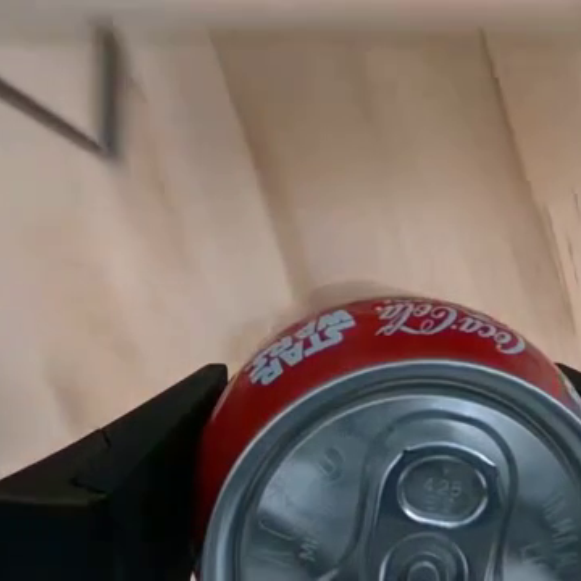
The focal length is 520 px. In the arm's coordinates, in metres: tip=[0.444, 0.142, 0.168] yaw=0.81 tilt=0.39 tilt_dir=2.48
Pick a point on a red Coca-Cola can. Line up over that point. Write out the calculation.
Red Coca-Cola can: at (404, 460)
Spot straight below the gripper: (393, 381)
Gap right in the picture ≈ 0.001 m
Gap up in the picture ≈ -0.006 m
Picture right, in the arm's axes = (cos(yaw), sin(yaw)) = (cos(0.81), sin(0.81)) = (0.689, 0.724)
Picture up, in the arm's axes = (-sin(yaw), cos(yaw)) = (-0.724, 0.689)
Move = gap right × picture right + gap up × picture up = 0.001 × (0.689, 0.724) + (-0.006) × (-0.724, 0.689) = (0.005, -0.003) m
Goal = tip + move = (0.444, 0.142) + (0.005, -0.003) = (0.449, 0.139) m
Distance to move = √(0.005² + (-0.003)²) = 0.006 m
Lined up before moving (within 0.02 m)? 0.006 < 0.02, so yes
